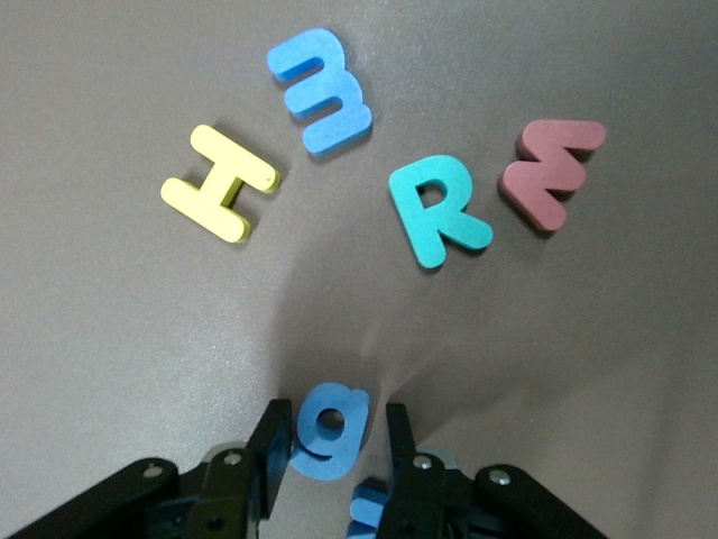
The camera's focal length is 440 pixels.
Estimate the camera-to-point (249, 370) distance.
About 15.8cm.

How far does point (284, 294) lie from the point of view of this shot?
About 15.4cm.

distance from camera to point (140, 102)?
About 15.2cm.

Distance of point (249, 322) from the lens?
About 15.6cm.

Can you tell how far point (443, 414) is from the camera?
About 15.5cm.

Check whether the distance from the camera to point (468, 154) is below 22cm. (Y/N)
Y.

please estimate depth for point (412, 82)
About 14.4cm.

